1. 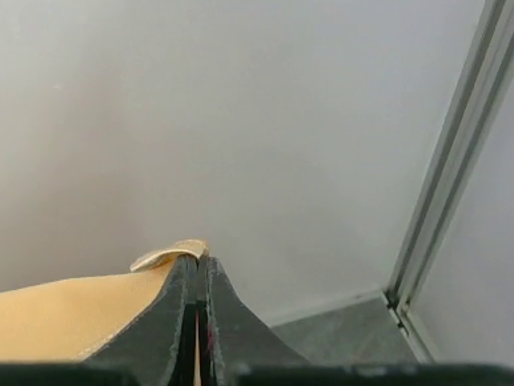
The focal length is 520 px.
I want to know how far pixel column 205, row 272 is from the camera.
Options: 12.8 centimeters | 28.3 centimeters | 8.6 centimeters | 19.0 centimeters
12.8 centimeters
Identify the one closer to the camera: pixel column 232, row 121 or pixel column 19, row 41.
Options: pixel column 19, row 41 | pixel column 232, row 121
pixel column 19, row 41
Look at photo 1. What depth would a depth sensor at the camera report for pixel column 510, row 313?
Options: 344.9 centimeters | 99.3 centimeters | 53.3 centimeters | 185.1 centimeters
53.3 centimeters
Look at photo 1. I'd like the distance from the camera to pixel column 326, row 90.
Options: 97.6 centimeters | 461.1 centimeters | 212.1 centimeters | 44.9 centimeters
44.9 centimeters
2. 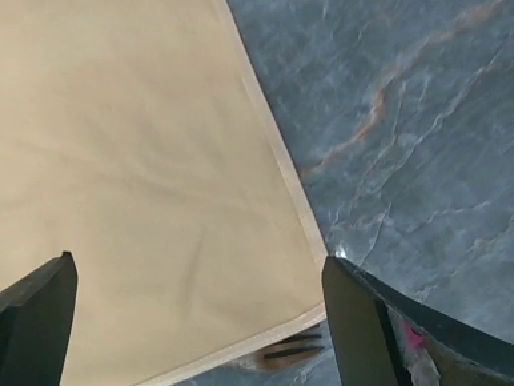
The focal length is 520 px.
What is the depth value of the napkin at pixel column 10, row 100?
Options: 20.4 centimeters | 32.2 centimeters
32.2 centimeters
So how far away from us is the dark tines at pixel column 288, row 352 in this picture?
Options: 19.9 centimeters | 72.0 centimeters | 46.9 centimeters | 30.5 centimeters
30.5 centimeters
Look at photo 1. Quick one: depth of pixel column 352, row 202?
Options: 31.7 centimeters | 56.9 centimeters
56.9 centimeters
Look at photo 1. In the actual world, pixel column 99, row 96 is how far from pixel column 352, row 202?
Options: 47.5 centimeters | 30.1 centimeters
30.1 centimeters
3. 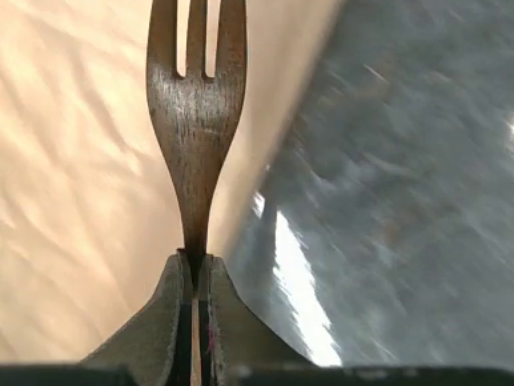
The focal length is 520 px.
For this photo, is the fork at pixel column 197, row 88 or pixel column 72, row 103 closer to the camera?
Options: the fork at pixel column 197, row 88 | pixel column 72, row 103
the fork at pixel column 197, row 88
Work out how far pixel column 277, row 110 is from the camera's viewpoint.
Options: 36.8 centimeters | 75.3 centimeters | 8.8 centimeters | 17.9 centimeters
17.9 centimeters
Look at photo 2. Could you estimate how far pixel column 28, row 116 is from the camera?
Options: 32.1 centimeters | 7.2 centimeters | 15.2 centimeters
32.1 centimeters
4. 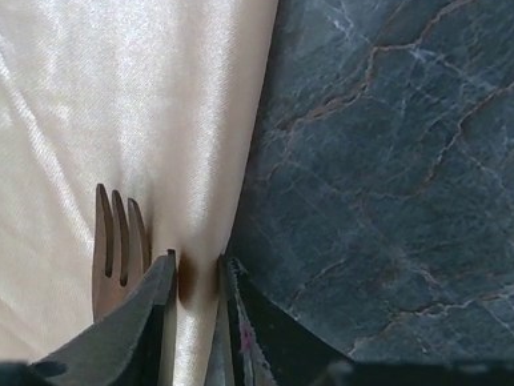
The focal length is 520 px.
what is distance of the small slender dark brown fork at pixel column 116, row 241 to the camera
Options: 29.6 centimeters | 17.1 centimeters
17.1 centimeters
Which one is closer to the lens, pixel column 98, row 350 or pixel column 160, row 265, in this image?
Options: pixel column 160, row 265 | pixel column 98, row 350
pixel column 98, row 350
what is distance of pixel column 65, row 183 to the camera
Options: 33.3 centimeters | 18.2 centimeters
18.2 centimeters
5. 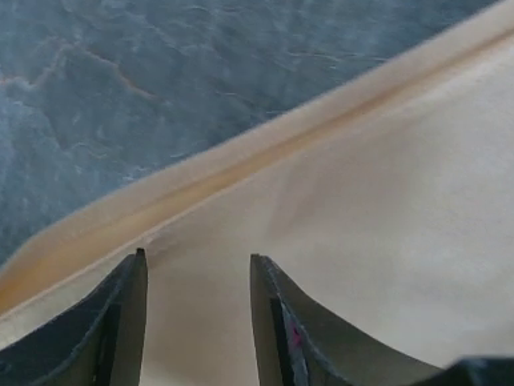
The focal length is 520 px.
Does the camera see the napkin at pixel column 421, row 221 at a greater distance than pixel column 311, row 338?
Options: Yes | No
Yes
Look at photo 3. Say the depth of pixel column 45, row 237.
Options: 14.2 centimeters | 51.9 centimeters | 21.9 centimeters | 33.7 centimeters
21.9 centimeters
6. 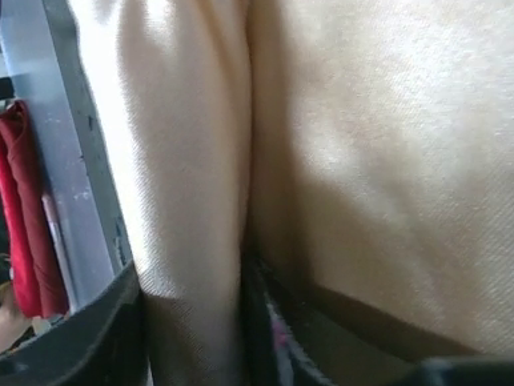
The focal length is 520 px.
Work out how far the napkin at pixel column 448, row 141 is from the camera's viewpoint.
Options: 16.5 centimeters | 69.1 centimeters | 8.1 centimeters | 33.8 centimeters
8.1 centimeters
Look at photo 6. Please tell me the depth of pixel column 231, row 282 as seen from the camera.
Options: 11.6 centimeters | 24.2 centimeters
11.6 centimeters
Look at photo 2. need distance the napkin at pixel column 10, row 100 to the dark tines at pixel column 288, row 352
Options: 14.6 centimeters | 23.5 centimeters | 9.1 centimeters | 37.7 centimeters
23.5 centimeters
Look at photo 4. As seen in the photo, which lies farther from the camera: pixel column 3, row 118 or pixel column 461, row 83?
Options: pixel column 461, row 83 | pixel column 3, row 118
pixel column 3, row 118
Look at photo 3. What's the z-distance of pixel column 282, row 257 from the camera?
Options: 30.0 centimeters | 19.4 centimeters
19.4 centimeters
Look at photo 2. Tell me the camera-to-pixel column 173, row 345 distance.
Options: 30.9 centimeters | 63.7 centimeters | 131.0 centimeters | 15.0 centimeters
30.9 centimeters
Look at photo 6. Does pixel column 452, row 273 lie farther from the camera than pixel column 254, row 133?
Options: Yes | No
No
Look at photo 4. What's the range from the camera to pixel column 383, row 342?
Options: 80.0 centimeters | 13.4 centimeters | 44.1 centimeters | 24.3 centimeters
13.4 centimeters
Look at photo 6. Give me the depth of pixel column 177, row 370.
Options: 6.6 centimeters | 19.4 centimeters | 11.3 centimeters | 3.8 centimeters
11.3 centimeters
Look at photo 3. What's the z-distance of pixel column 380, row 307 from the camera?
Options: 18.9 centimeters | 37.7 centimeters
18.9 centimeters
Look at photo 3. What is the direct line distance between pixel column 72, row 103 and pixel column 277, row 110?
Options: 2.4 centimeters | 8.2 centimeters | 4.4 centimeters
8.2 centimeters
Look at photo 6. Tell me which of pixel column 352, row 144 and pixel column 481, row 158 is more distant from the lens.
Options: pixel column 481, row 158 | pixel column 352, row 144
pixel column 352, row 144
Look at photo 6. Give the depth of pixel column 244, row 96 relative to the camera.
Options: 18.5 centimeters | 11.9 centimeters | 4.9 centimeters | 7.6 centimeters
11.9 centimeters
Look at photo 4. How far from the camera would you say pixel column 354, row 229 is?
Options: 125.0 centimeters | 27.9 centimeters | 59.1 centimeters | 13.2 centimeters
13.2 centimeters
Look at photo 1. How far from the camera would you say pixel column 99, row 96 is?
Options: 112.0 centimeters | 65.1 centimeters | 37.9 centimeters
37.9 centimeters
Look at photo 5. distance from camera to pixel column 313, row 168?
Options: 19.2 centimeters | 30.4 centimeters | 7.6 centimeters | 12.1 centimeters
19.2 centimeters
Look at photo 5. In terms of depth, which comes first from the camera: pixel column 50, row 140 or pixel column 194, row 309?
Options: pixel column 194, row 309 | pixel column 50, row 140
pixel column 194, row 309
